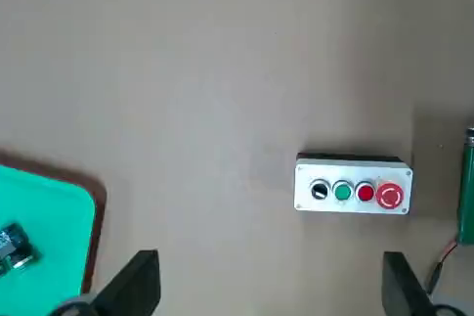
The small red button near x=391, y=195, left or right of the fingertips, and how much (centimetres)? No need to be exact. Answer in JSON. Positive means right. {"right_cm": 14}
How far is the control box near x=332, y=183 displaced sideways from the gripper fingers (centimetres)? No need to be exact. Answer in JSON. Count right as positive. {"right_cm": 6}
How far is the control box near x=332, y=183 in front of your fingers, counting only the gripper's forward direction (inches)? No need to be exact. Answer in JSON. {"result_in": 15}
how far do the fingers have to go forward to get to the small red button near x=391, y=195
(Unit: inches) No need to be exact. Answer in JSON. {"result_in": 15}
